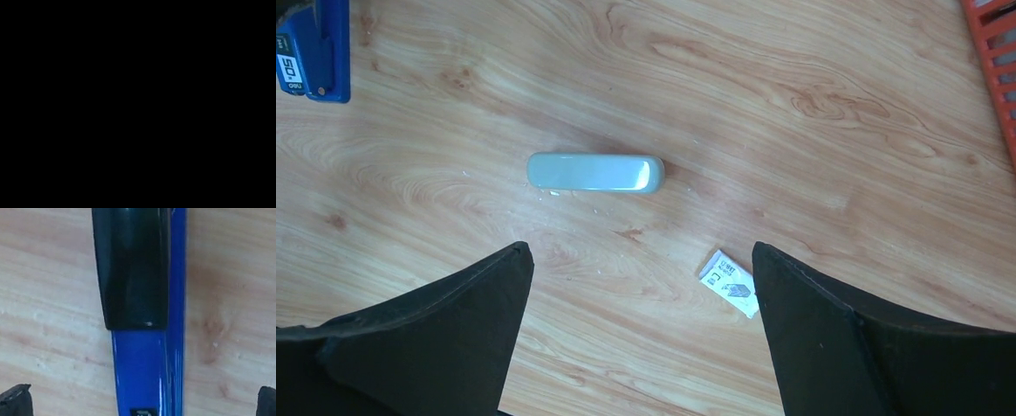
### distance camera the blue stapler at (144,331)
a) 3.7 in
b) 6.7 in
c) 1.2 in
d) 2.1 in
b)

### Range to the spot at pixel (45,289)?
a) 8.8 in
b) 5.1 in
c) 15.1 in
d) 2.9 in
a)

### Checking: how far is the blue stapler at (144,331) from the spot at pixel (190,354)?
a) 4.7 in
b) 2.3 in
b)

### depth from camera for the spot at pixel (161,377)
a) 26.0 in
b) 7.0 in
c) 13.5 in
b)

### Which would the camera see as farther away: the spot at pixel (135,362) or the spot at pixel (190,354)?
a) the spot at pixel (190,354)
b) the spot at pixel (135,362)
a)

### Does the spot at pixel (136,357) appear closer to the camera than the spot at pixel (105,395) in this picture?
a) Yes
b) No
a)

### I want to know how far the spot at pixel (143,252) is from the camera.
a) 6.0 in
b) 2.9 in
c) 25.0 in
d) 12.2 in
a)

